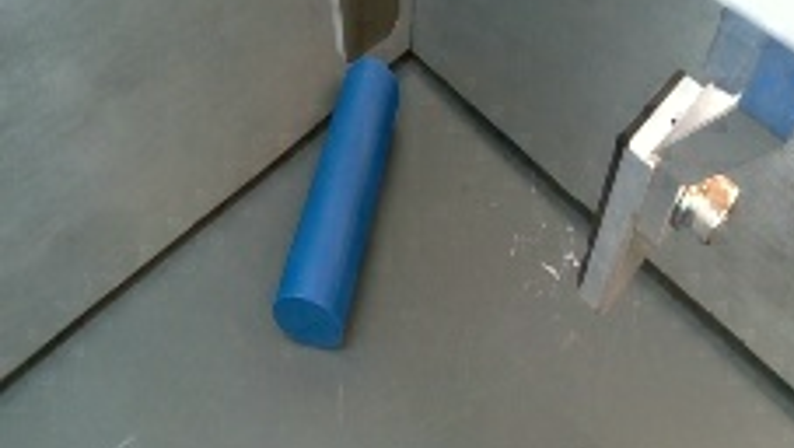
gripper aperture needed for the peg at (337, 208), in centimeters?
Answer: 4.2cm
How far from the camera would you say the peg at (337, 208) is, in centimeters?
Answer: 32.0cm
